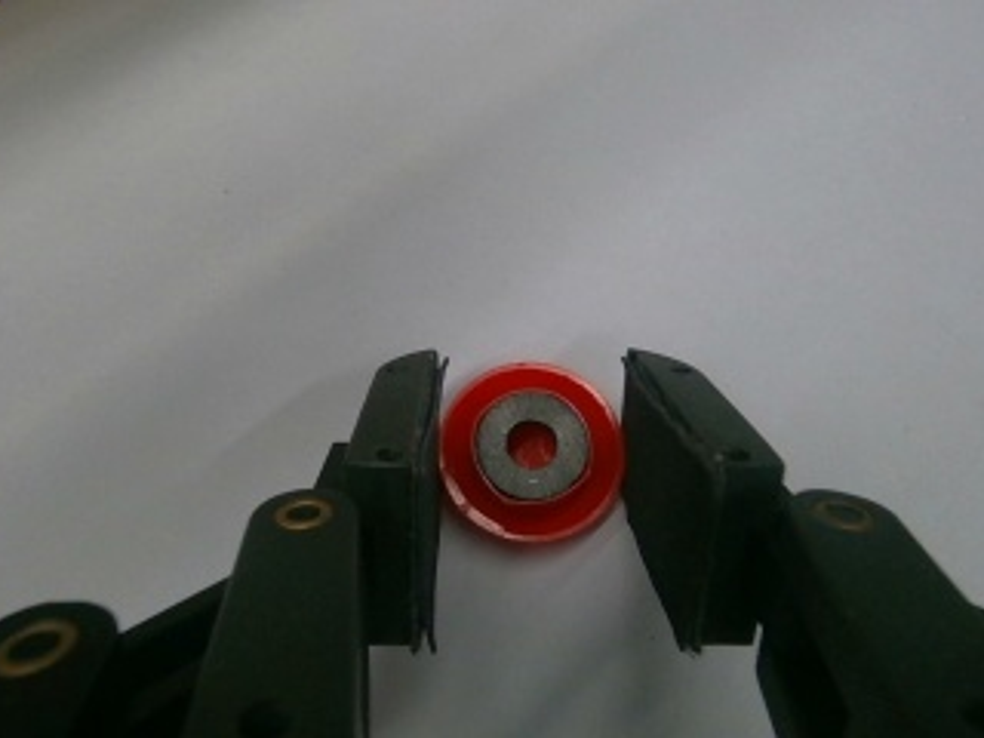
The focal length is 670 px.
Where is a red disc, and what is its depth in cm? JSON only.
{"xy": [530, 521], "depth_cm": 9.5}
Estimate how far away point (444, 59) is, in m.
0.147
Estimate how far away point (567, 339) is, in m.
0.120
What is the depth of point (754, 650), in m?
0.099
